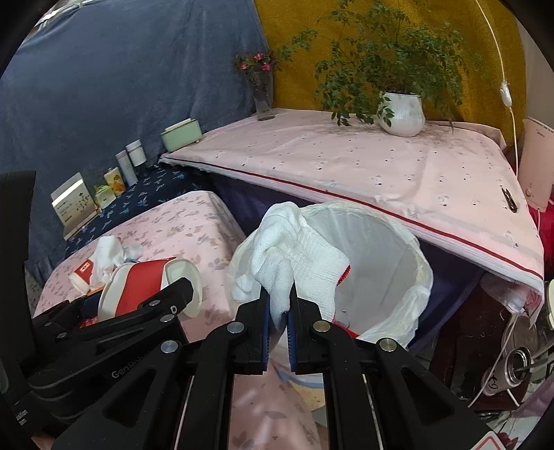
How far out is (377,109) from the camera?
530 mm

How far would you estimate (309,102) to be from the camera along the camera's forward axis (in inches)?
39.75

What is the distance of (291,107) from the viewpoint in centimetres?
110.8

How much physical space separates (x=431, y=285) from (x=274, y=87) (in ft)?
4.13

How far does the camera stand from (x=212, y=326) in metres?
0.23

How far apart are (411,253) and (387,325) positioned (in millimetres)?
113

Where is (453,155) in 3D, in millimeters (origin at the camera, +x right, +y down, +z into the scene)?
(461, -204, 396)

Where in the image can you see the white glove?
(294, 256)

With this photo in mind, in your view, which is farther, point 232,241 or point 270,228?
point 232,241

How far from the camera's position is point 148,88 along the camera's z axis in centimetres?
74.5

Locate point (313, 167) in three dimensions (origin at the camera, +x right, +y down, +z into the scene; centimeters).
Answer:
(7.0, -13.1, 41.6)

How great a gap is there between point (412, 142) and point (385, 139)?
0.08 m

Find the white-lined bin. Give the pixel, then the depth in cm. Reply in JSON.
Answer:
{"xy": [377, 263], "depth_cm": 33.3}

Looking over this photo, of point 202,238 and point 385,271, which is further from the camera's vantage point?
point 202,238

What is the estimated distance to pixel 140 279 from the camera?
0.16 metres

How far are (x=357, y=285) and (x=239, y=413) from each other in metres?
0.32

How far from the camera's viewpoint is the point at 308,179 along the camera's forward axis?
38.3cm

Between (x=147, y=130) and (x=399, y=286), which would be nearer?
(x=399, y=286)

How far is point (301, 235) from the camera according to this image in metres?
0.15
